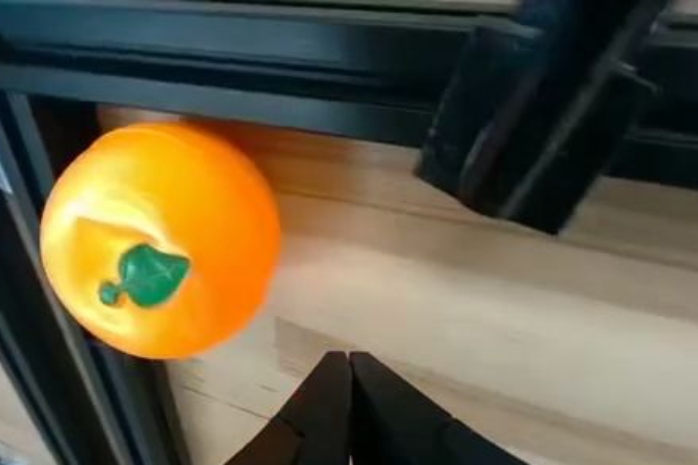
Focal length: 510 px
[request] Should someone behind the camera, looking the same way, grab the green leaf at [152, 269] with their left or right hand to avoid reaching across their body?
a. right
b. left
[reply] b
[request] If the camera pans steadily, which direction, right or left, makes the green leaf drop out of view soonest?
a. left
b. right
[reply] b
